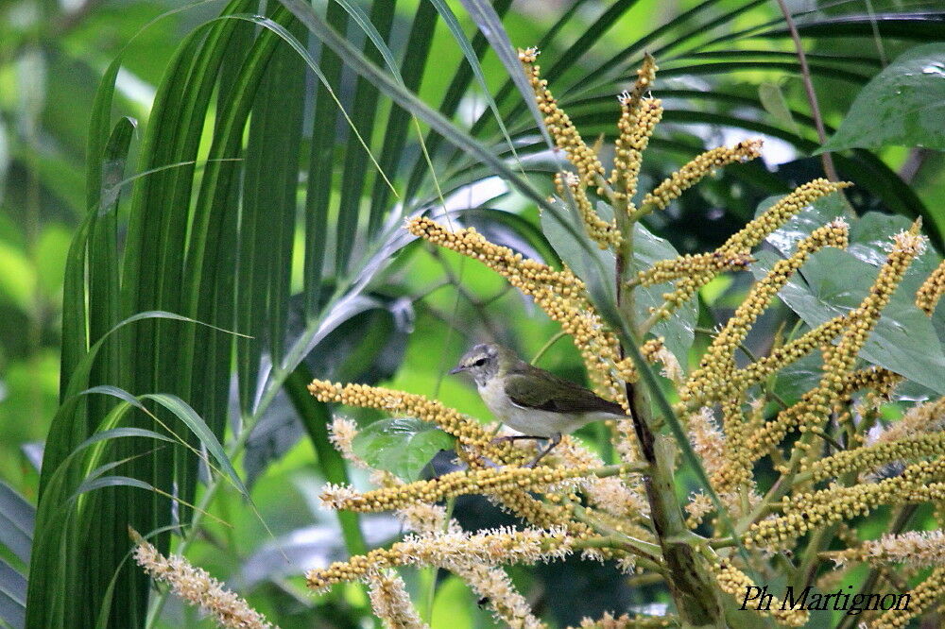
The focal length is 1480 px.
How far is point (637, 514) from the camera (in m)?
1.174
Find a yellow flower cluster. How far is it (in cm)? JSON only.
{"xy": [448, 487], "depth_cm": 100.5}
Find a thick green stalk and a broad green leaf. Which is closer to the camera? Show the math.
Thick green stalk: pixel (661, 484), depth ≈ 101.5 cm
Broad green leaf: pixel (645, 295), depth ≈ 114.7 cm
Comparison: 101.5 < 114.7
Answer: thick green stalk
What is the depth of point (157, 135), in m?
1.160
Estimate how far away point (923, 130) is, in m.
1.145
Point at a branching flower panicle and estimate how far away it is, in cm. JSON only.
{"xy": [700, 171], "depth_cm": 98.0}
